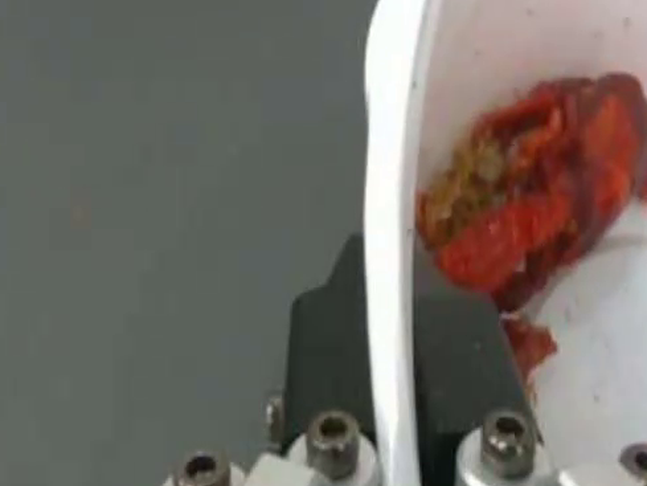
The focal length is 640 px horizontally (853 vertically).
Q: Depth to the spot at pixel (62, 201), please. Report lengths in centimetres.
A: 25.6
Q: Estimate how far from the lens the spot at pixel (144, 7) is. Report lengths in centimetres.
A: 30.0
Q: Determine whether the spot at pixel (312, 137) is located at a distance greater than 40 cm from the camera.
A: No
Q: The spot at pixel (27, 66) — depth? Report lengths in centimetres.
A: 28.2
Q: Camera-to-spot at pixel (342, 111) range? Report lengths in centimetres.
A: 28.3
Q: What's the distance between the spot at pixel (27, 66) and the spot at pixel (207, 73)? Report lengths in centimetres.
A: 7.8
